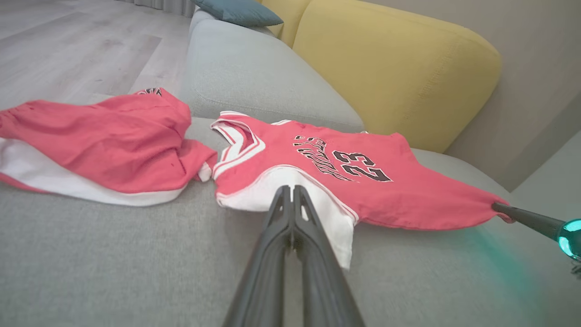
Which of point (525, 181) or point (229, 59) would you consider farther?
point (525, 181)

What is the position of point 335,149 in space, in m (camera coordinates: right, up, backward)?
(0.079, 0.043, -0.394)

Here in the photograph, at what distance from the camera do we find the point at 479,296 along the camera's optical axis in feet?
0.815

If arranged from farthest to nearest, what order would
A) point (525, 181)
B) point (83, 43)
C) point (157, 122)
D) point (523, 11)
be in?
1. point (83, 43)
2. point (525, 181)
3. point (523, 11)
4. point (157, 122)

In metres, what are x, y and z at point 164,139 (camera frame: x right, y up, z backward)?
(-0.134, 0.036, -0.233)

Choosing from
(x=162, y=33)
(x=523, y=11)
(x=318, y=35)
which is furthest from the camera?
(x=162, y=33)

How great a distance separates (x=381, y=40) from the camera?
75.1 centimetres

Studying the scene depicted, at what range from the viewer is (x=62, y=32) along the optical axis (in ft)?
4.379

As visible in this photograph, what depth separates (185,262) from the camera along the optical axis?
0.180 metres

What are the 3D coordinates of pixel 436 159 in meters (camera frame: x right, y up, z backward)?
(0.381, 0.038, -0.572)

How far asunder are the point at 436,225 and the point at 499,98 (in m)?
0.712

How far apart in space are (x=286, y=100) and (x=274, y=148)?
35.2 centimetres

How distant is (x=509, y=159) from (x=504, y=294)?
1.983 ft

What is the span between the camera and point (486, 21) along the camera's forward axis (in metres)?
0.721

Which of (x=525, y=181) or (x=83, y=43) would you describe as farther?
(x=83, y=43)

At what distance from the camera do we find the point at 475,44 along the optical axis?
56.9 cm

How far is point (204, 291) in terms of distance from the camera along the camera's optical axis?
0.169 meters

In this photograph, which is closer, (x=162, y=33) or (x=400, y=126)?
(x=400, y=126)

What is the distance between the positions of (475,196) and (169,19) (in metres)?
3.259

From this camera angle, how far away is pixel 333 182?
27.1 cm

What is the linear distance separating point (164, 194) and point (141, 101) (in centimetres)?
13.0

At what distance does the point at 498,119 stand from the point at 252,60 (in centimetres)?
83.3

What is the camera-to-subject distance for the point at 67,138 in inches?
8.23
